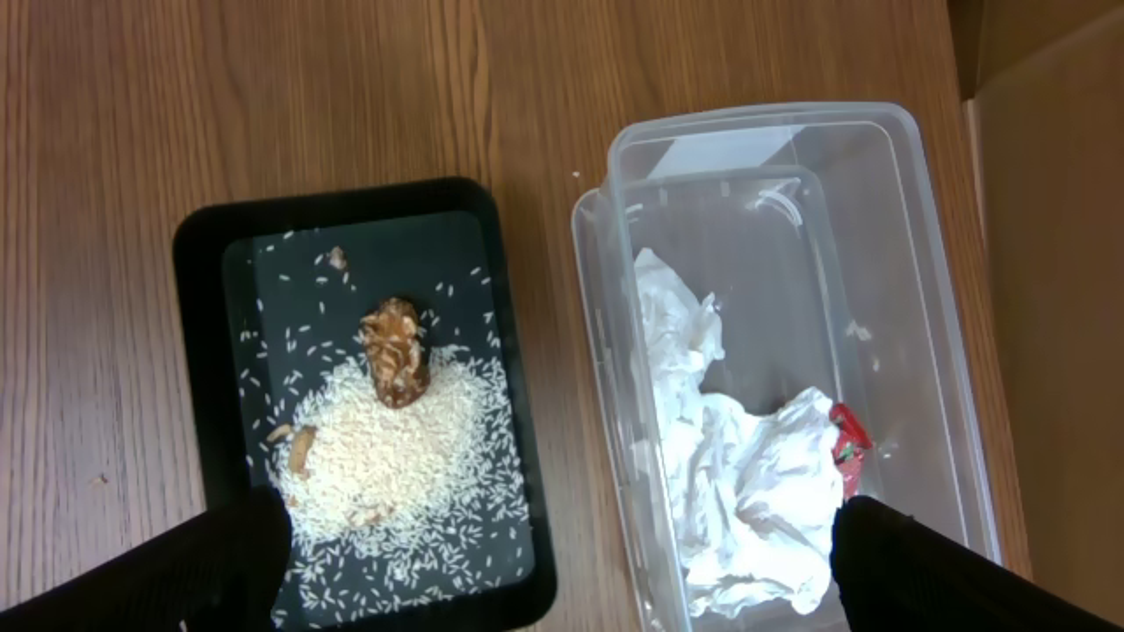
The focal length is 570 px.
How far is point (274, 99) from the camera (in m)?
0.38
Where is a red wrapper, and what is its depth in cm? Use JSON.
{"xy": [845, 438], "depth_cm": 36.2}
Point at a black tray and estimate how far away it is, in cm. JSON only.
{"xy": [213, 264], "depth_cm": 35.3}
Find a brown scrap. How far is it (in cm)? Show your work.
Pixel: (396, 351)
Opposite edges: (381, 302), (410, 402)
Size in the image = sqrt((410 - 381)^2 + (402 - 302)^2) = 104 px
Physical size ≈ 6.5 cm
Distance from the camera = focal length * physical size / size in the image = 570 * 6.5 / 104 = 35.6 cm
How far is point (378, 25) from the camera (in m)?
0.39
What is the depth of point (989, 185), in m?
0.48
